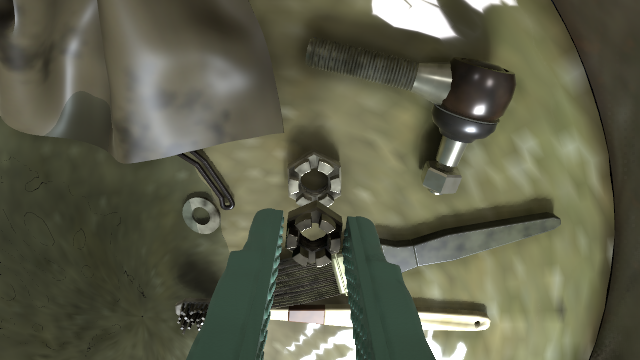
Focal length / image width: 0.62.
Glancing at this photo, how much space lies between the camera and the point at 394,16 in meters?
0.19

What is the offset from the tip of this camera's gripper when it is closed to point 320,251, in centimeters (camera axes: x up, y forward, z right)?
(-0.7, -0.6, 0.3)

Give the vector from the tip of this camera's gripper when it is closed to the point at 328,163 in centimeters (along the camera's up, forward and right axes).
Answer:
(2.9, 2.9, 0.7)

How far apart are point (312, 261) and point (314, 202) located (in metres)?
0.02

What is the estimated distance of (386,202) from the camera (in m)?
0.22

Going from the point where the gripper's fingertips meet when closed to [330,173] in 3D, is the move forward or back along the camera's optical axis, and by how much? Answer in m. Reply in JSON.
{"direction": "forward", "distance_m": 0.035}

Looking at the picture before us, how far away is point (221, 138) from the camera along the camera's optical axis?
7.97 inches

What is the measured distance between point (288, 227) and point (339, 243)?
0.070 ft

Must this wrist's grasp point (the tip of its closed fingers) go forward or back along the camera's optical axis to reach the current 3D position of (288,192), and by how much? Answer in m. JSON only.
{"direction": "forward", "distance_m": 0.039}

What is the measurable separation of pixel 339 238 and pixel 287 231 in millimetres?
21

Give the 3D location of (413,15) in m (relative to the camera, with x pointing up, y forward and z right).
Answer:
(0.078, 0.189, 0.044)

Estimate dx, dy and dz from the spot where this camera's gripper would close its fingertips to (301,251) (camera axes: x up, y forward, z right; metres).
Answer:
(-0.007, -0.009, -0.005)

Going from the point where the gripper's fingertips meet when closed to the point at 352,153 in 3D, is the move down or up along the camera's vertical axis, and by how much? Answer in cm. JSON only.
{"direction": "up", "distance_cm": 3.5}

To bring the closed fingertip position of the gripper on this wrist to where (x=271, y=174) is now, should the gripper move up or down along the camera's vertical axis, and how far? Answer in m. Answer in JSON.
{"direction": "up", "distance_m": 0.024}

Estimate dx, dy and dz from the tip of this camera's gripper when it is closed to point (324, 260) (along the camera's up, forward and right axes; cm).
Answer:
(-1.0, -1.0, 0.4)

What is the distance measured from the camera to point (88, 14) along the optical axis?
0.18 meters

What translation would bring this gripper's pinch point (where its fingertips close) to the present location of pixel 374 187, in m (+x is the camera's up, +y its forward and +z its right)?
(0.017, 0.048, 0.032)

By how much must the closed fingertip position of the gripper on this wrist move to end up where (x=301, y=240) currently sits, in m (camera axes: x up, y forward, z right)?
(-0.004, -0.002, -0.005)

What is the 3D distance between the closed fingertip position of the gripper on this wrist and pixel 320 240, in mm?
6

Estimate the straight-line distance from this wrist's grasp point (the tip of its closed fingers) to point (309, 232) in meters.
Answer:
0.06
